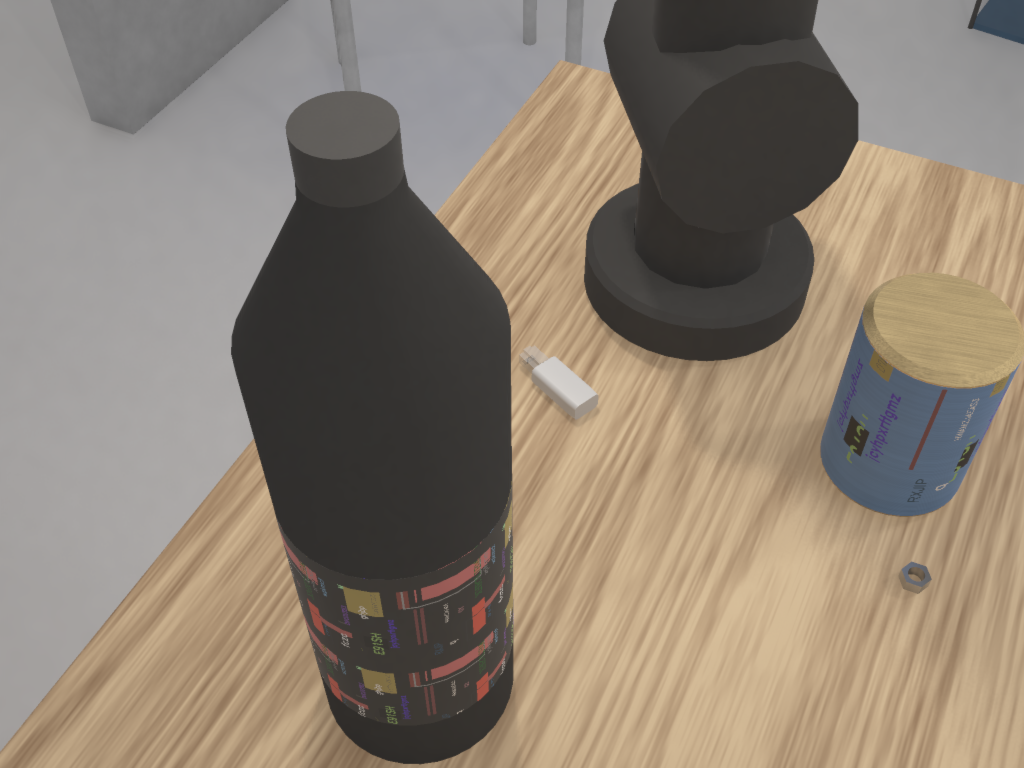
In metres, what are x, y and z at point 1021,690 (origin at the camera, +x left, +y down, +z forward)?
(-0.236, 0.142, 0.529)

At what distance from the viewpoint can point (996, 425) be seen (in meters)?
0.633

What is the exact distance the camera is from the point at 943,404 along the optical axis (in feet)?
1.710

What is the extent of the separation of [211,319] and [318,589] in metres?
1.497

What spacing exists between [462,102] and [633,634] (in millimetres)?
1809

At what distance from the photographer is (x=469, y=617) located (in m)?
0.430

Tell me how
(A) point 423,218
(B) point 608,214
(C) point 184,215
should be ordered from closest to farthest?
(A) point 423,218 → (B) point 608,214 → (C) point 184,215

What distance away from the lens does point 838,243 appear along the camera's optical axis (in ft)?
2.400

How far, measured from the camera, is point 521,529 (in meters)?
0.589

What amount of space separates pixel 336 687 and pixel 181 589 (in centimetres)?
13.0

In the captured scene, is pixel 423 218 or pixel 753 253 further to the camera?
pixel 753 253

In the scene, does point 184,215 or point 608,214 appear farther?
point 184,215

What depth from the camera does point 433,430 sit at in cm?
33.8

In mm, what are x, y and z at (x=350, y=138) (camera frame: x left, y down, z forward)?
(42, -64, 298)

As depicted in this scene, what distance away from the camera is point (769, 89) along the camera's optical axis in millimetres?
536

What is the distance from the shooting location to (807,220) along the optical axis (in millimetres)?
746

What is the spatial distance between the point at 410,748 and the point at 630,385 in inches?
9.81
